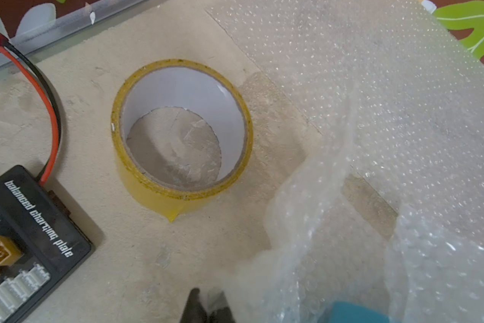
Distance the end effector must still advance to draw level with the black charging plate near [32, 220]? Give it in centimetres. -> 5.4 centimetres
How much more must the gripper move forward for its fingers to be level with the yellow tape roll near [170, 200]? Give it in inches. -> 2.3 inches
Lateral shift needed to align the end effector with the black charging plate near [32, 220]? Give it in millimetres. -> left 100 millimetres
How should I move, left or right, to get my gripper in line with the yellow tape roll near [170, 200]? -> left
